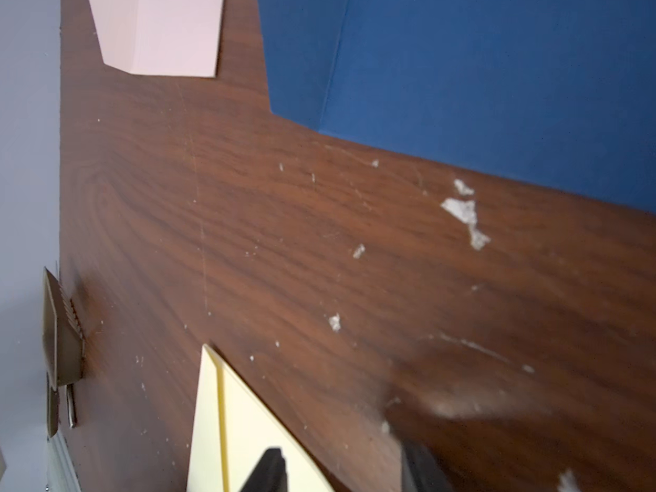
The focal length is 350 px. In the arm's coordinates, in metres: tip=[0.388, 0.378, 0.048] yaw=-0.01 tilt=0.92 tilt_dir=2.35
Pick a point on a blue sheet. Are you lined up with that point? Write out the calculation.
Blue sheet: at (618, 77)
Going straight down, the gripper lands at: (376, 445)
Offset right in the image ~ 0.066 m
Offset up in the image ~ 0.079 m
Image right, in the arm's axes = (cos(yaw), sin(yaw)) = (cos(-0.01), sin(-0.01)) = (1.000, -0.010)
Image up, in the arm's axes = (-sin(yaw), cos(yaw)) = (0.010, 1.000)
Move = offset right * image right + offset up * image up = 0.066 * (1.000, -0.010) + 0.079 * (0.010, 1.000) = (0.067, 0.078) m
New position = tip + move = (0.388, 0.378) + (0.067, 0.078) = (0.455, 0.456) m
Distance to move = sqrt(0.067**2 + 0.078**2) = 0.103 m
Lined up (within 0.02 m)? 0.103 >= 0.02, so no
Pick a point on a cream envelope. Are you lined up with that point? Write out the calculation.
Cream envelope: at (230, 412)
Going straight down, the gripper lands at: (376, 445)
Offset right in the image ~ -0.087 m
Offset up in the image ~ -0.006 m, ignoring height (the point only appears above the landing spot because of the viewpoint)
Image right, in the arm's axes = (cos(yaw), sin(yaw)) = (cos(-0.01), sin(-0.01)) = (1.000, -0.010)
Image up, in the arm's axes = (-sin(yaw), cos(yaw)) = (0.010, 1.000)
Move = offset right * image right + offset up * image up = -0.087 * (1.000, -0.010) + (-0.006) * (0.010, 1.000) = (-0.087, -0.005) m
New position = tip + move = (0.388, 0.378) + (-0.087, -0.005) = (0.301, 0.373) m
Distance to move = sqrt((-0.087)**2 + (-0.005)**2) = 0.087 m
Lined up (within 0.02 m)? 0.087 >= 0.02, so no
